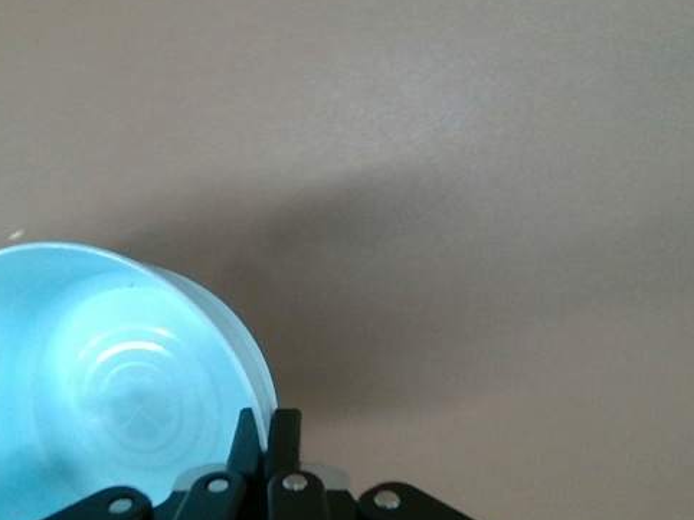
How far would I have to move to get from point x=136, y=133 to point x=660, y=48 in a straight line (mm)? No need to be exact. Answer in JSON.
Answer: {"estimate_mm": 249}
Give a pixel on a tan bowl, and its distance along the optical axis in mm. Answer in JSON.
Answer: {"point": null, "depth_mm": null}
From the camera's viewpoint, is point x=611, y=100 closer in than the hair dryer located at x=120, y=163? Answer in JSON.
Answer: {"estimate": null}
Can you see the blue bowl? Answer in JSON.
Answer: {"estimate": true}
Distance from point x=317, y=49 to point x=87, y=0 (mm)? No need to be exact. Answer in JSON.
Answer: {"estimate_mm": 111}
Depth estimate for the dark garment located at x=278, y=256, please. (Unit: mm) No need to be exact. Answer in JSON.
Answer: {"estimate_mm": null}
